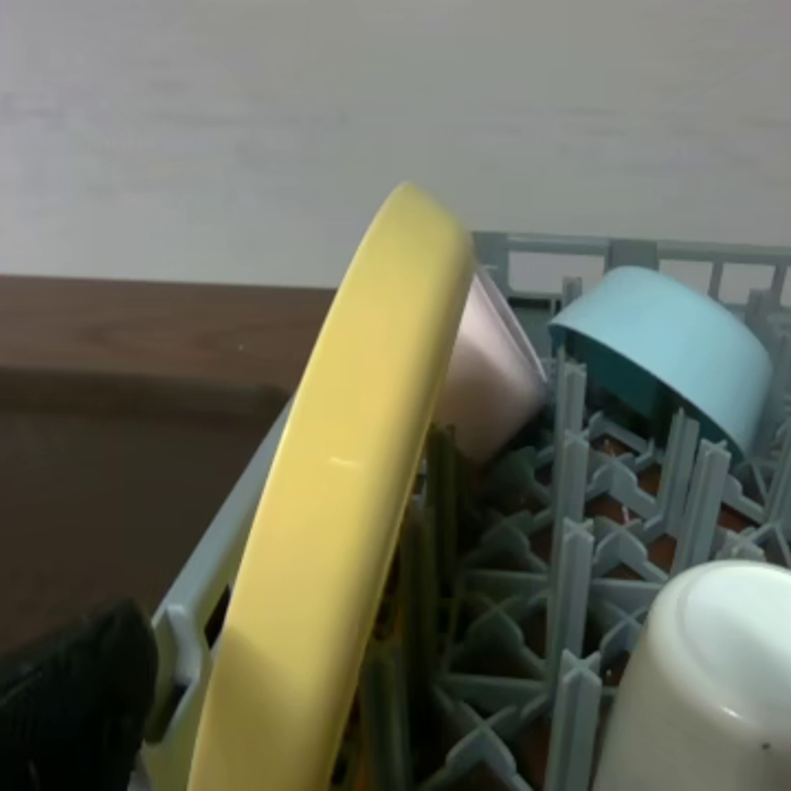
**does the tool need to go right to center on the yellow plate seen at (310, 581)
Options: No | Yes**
No

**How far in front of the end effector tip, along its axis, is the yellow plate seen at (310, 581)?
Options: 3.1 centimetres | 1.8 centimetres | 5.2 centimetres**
3.1 centimetres

